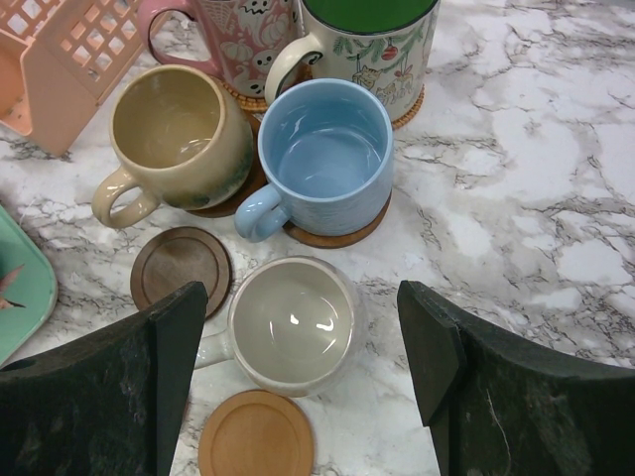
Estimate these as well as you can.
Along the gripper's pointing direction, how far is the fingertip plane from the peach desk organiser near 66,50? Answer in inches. Around 10.4 in forward.
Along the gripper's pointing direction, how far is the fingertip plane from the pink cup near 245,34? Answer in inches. Around 8.8 in forward.
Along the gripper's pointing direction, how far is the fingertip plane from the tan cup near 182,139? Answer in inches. Around 8.2 in forward.
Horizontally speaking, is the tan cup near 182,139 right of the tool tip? No
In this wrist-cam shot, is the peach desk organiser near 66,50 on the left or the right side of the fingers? Left, that's it.
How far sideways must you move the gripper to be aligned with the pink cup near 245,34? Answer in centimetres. Estimate: 4.5 cm to the left.
